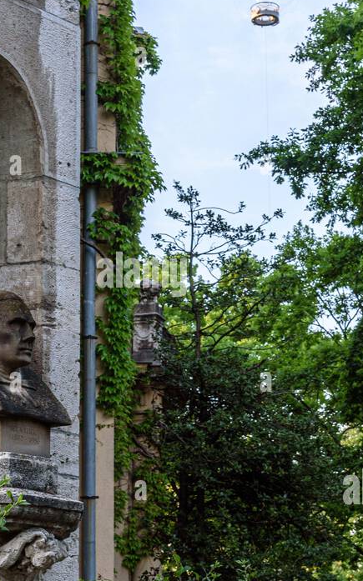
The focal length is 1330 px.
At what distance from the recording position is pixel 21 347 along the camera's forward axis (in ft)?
19.7

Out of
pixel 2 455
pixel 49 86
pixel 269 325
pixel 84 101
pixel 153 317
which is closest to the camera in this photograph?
pixel 2 455

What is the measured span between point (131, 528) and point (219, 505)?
1571 millimetres

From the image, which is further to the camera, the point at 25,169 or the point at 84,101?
the point at 84,101

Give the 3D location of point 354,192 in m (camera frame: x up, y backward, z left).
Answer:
(1.55, -21.12, -2.73)

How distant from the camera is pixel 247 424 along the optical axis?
57.0 feet

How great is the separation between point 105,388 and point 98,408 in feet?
0.76

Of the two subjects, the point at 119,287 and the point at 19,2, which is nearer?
the point at 19,2

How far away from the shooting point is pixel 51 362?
639 centimetres

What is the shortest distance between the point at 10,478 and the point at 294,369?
60.3 ft

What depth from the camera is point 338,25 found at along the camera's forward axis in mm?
22010

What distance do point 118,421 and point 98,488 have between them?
909mm

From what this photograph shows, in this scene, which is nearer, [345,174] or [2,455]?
[2,455]

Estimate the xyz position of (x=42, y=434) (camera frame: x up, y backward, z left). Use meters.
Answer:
(-0.65, -6.00, 0.63)

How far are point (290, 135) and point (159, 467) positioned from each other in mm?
6804

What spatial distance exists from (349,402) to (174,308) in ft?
12.2

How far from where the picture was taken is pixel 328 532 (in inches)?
694

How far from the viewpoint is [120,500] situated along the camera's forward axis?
1578 centimetres

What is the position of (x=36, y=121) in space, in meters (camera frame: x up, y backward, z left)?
(0.84, -6.63, 0.72)

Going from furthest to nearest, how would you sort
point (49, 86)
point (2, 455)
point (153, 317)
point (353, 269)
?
point (353, 269), point (153, 317), point (49, 86), point (2, 455)

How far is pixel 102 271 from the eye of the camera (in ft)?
46.8

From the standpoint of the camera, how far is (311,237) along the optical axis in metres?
25.9

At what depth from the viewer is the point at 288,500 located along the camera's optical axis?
1755cm
